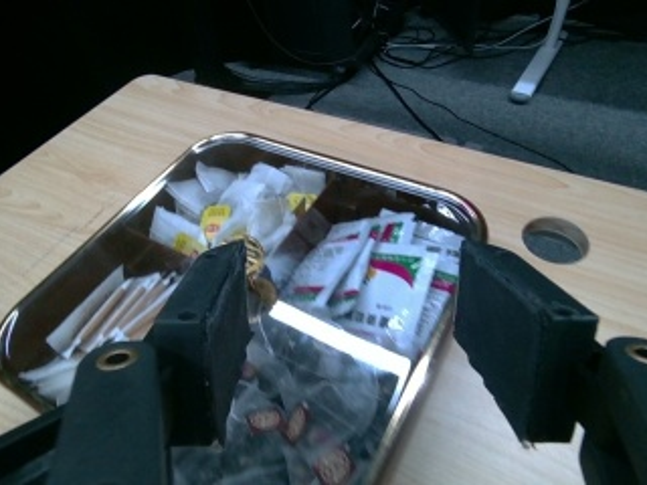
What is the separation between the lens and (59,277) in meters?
0.298

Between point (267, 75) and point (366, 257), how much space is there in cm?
157.0

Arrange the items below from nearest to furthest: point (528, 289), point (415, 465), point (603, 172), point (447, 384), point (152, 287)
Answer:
point (528, 289)
point (415, 465)
point (447, 384)
point (152, 287)
point (603, 172)

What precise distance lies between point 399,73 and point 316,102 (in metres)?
0.361

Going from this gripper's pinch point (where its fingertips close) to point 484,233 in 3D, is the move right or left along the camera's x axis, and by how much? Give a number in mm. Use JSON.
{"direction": "right", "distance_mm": 98}

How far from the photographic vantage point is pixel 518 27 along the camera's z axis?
185.9 cm

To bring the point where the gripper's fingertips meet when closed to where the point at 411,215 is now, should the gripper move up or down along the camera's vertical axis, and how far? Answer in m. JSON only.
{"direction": "up", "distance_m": 0.026}

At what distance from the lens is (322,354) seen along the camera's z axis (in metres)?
0.251

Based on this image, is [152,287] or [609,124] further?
[609,124]

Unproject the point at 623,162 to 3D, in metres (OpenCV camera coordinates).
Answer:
(0.894, -0.238, 1.317)

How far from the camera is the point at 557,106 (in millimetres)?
1523

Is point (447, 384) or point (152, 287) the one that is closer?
point (447, 384)

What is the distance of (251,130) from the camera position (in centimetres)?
49.4

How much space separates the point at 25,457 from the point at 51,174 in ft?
1.643

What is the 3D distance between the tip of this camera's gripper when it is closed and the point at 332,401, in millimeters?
145

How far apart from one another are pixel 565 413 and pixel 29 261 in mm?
447

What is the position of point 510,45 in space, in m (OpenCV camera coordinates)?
(0.765, -0.807, 1.804)

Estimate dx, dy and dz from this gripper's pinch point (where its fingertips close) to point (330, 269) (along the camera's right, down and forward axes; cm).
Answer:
(-0.2, 1.2, 19.0)

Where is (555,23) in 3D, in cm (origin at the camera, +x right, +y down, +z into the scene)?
(86.9, -82.4, 165.6)

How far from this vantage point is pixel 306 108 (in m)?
1.661

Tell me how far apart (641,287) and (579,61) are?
67.53 inches

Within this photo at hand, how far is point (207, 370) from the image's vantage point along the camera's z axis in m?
0.070

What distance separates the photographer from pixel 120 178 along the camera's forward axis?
1.507 feet

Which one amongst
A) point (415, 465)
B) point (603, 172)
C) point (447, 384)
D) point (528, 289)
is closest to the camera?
point (528, 289)

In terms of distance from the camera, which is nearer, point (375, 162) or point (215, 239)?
point (215, 239)

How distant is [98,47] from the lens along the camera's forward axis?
1.340m

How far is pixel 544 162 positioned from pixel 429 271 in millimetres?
1249
